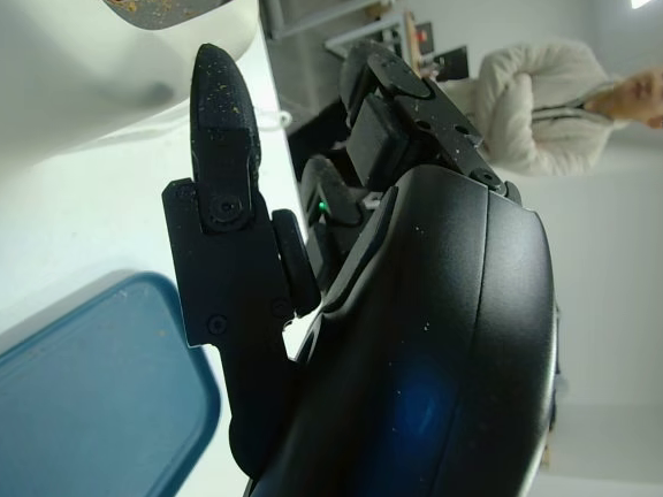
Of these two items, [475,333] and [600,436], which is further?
[600,436]

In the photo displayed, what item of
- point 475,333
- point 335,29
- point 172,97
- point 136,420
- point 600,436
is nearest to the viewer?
point 475,333

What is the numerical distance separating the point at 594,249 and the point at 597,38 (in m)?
1.95

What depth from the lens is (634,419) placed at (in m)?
3.62

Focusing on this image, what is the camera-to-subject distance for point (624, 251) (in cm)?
336.3

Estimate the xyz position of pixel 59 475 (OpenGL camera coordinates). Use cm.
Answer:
(-15.7, -13.1, -18.6)

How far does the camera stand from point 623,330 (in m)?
3.54

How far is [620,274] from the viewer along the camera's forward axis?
3.42 m

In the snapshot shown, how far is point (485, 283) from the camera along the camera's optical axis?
0.226 feet

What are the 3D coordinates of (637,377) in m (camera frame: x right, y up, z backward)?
(3.061, -1.299, -3.625)

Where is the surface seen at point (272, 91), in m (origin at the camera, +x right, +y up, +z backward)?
(-0.085, 0.224, -0.485)

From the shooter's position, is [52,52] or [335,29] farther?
[335,29]

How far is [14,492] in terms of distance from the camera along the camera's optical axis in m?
0.16

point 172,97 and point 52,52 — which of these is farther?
point 172,97

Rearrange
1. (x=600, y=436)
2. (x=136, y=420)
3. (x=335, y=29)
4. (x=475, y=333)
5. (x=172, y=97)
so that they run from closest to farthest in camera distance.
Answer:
1. (x=475, y=333)
2. (x=172, y=97)
3. (x=136, y=420)
4. (x=335, y=29)
5. (x=600, y=436)

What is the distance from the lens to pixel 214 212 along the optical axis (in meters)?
0.08

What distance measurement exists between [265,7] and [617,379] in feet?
15.34

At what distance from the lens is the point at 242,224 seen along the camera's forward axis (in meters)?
0.08

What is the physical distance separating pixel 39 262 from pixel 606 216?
414.6 cm

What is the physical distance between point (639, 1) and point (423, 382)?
4436mm

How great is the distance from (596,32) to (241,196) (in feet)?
14.71

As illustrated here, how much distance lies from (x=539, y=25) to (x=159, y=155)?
4.25 m

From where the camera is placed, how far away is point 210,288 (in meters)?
0.07
